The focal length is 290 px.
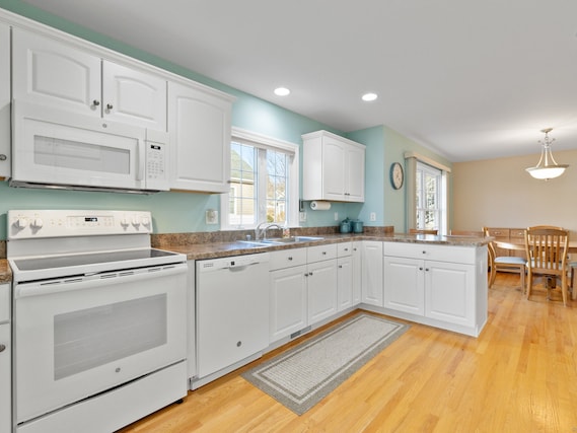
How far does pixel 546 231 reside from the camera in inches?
142

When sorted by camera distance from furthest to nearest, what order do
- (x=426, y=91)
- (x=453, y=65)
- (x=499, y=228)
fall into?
1. (x=499, y=228)
2. (x=426, y=91)
3. (x=453, y=65)

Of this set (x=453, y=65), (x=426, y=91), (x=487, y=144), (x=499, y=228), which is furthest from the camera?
(x=499, y=228)

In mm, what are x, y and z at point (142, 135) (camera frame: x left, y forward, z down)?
(926, 1905, -518)

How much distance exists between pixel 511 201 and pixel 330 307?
16.9 feet

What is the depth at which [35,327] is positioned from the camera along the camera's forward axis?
4.35ft

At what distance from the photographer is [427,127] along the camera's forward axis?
3965mm

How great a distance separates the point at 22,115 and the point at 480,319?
3.71 metres

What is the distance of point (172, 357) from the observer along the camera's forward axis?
5.66 ft

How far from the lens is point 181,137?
2.12 metres

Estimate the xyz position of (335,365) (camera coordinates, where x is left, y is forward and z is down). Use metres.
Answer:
(-0.35, 2.16, 1.11)

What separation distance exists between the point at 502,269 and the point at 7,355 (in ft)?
18.0

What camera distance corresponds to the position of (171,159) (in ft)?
6.74

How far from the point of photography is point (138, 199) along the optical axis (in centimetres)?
217

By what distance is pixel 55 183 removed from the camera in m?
1.63

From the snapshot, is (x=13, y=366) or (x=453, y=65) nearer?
(x=13, y=366)

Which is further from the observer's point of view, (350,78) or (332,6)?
(350,78)

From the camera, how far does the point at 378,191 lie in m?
3.88

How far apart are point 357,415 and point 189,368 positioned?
3.39 ft

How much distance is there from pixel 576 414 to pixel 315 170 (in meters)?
2.79

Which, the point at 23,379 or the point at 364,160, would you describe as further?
the point at 364,160

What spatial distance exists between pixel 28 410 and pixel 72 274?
58 centimetres

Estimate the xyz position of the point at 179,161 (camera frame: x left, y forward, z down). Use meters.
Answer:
(0.77, 2.11, -0.39)
